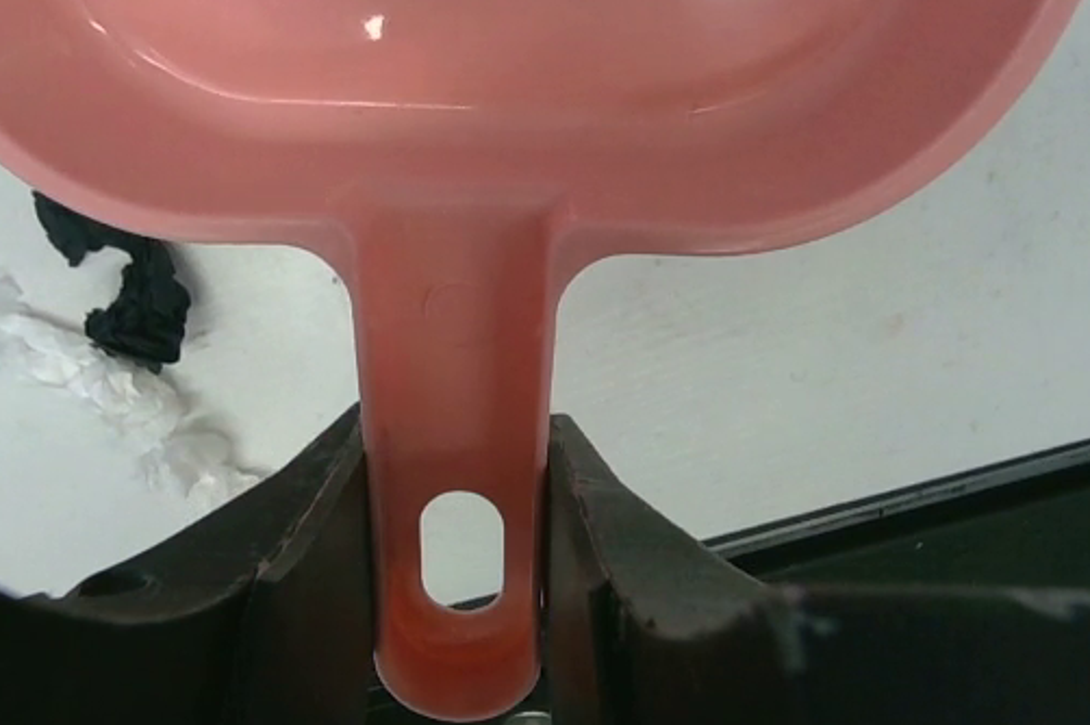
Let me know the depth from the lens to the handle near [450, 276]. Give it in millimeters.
108
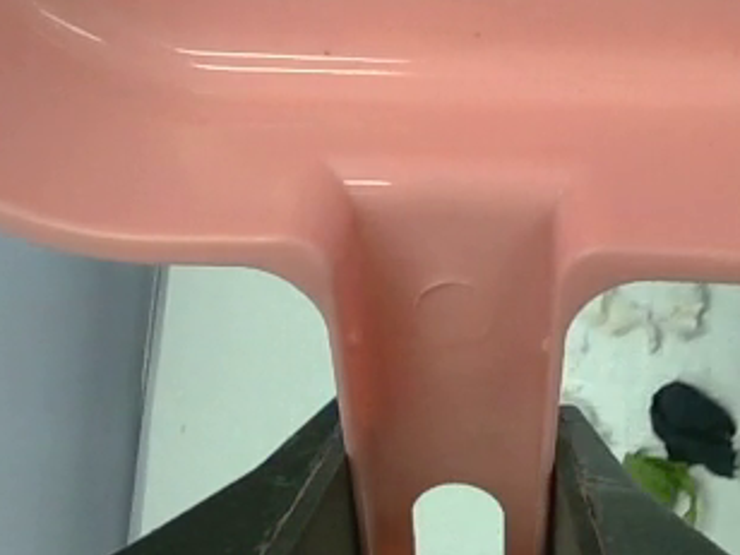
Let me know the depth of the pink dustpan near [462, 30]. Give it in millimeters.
116
